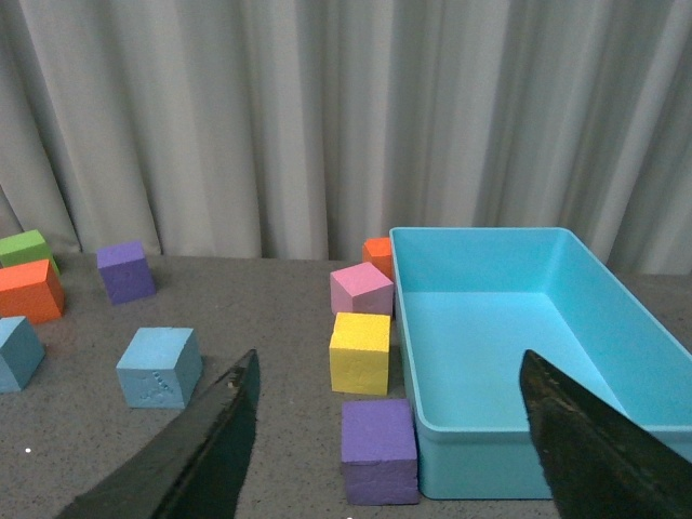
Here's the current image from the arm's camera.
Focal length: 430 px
[INFO] range to the spot at (189, 237): 72.1 centimetres.
[INFO] estimated 3D distance, the spot at (189, 237) to the spot at (407, 455): 53.5 centimetres.
[INFO] further back: the spot at (575, 466) or the spot at (317, 147): The spot at (317, 147).
[INFO] viewer distance to the spot at (407, 455): 32.9 centimetres.
[INFO] the spot at (646, 296) distance from viewpoint: 61.8 centimetres.
